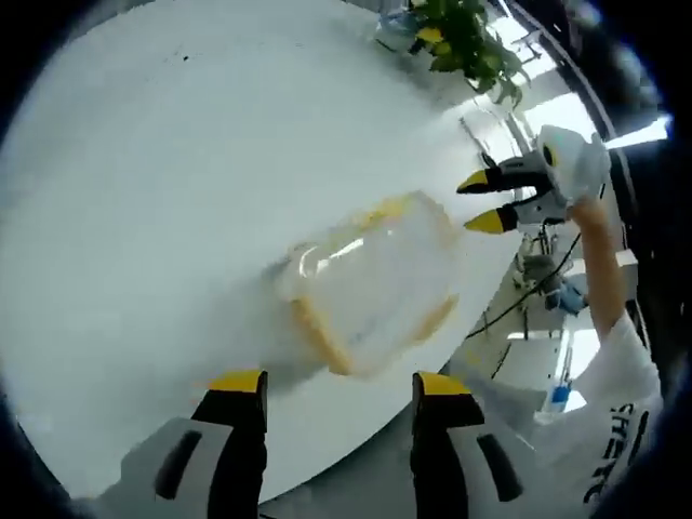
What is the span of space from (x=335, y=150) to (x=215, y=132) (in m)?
0.144

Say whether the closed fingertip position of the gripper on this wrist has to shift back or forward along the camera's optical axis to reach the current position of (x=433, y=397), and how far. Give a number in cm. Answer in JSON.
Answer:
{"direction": "back", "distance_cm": 4.4}

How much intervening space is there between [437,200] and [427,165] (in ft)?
0.216

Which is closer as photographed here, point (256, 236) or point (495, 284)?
point (256, 236)

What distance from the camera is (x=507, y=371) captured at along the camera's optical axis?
1782 millimetres

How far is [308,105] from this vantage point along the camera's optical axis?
244 millimetres

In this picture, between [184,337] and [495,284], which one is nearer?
[184,337]

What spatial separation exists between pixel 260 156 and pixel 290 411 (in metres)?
0.257

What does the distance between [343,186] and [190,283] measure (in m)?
0.189

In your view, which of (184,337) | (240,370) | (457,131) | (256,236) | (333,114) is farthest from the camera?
(457,131)

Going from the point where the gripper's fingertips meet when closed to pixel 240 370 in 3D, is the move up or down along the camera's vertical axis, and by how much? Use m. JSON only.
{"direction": "down", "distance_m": 0.039}

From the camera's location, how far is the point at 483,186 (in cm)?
23.3

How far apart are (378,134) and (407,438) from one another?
440mm

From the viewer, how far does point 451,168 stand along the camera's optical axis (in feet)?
1.303

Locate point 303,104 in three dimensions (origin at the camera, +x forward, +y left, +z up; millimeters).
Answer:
(240, 52, 213)

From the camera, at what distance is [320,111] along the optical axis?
252 mm

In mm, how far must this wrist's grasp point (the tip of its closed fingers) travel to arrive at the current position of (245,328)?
98

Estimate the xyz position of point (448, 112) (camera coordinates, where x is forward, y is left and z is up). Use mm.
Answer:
(468, -287, 421)

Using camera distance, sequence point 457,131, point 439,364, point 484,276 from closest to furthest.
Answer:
point 439,364 < point 484,276 < point 457,131

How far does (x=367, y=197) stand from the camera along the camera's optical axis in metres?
0.266

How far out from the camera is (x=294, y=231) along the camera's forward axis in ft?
0.704

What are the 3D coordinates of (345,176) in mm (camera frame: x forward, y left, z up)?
(254, -3, 107)

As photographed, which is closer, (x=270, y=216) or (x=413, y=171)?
(x=270, y=216)

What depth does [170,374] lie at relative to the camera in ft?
0.448

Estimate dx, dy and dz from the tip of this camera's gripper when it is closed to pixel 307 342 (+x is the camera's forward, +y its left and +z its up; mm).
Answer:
(81, 31, -20)

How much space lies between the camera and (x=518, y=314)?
2.267m

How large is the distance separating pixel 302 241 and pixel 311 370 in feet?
0.410
